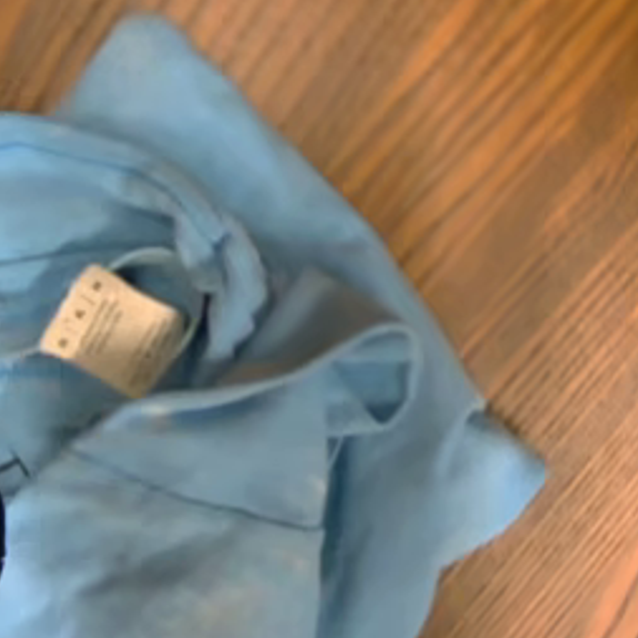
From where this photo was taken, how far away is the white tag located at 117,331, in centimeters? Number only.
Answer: 21.1
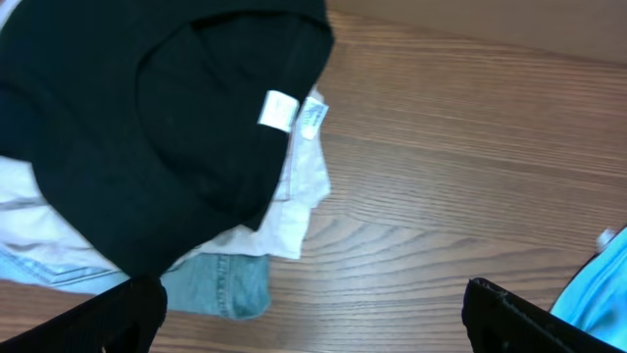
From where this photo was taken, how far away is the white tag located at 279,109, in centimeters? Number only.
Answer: 23.2
